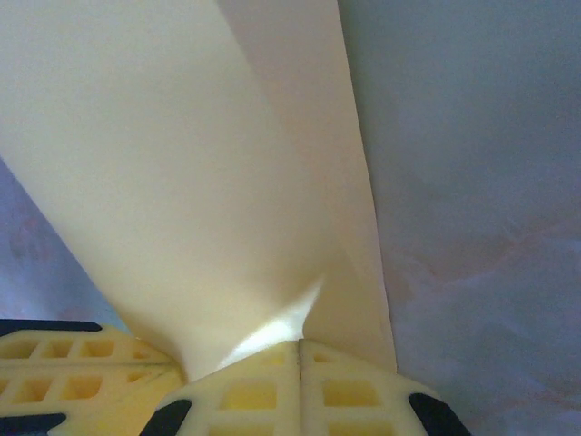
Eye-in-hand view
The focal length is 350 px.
Quick one: depth of the point at 390,43, in m? Answer: 0.064 m
distance from camera to the point at 151,53, in m? Answer: 0.087 m
Please compare the point at 379,139 and the point at 134,306 and say which is nearer to the camera. Answer: the point at 379,139
Find the distance between the point at 218,173 and the camera. (in m) Answer: 0.089 m
How far do you reckon the point at 388,64 is from the point at 151,53, in m? Answer: 0.059 m
What is the direct line distance between the point at 379,139 and the point at 359,82, in m? Answer: 0.012 m
How far is the point at 388,64 from me, looking through this camera, in m? Answer: 0.066 m
Between the point at 218,173 and the point at 390,43, what's the distance, in m? Answer: 0.049 m
